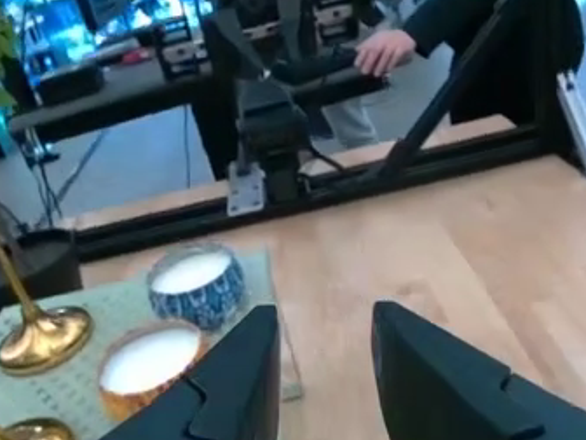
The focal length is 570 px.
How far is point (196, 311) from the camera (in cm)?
34.1
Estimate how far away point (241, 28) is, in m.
0.46
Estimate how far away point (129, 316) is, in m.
0.40
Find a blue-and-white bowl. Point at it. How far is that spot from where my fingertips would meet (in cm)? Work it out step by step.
Where the fingertips would meet: pixel (320, 322), depth ≈ 11.0 cm
Blue-and-white bowl: pixel (196, 280), depth ≈ 34.6 cm
Forward = object depth - fingertip depth = 34.6 - 11.0 = 23.6 cm
Right of the fingertips ≈ -5.4 cm
Down from the fingertips ≈ 1.6 cm
Straight-line distance = sqrt(forward^2 + right^2 + down^2) = sqrt(23.6^2 + (-5.4)^2 + 1.6^2) = 24.3 cm
